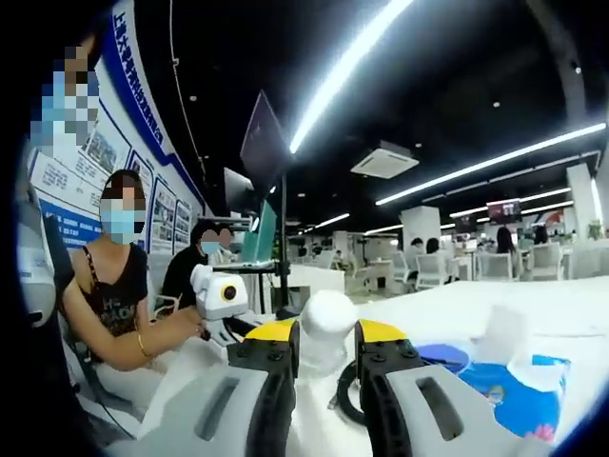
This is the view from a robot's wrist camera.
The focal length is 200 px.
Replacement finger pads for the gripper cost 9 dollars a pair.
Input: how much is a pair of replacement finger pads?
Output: 9 dollars
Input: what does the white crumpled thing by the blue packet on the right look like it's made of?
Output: It looks like thin, soft paper, like tissue.
Input: Distance from camera: which is greater, pixel x=343, y=215 or pixel x=489, y=157?
Output: pixel x=343, y=215
Input: Tell me if pixel x=310, y=149 is beyond 5 metres from the camera.
Output: no
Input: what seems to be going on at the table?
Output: handling objects with a gripper
Input: Is pixel x=330, y=144 at a shallower depth than the spot at x=326, y=319?
Output: no
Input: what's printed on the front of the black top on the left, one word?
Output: Lettering
Input: Depth to pixel x=334, y=345, please.
Output: roughly 0.11 metres
